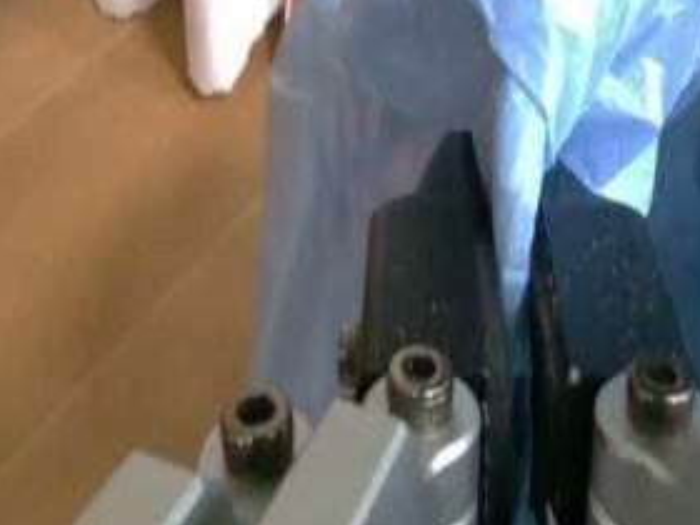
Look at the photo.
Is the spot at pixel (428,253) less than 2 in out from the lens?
no
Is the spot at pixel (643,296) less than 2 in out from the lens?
no
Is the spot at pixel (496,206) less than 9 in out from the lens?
yes
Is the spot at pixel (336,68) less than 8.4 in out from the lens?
yes
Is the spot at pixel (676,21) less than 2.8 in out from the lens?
no
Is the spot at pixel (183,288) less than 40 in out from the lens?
yes
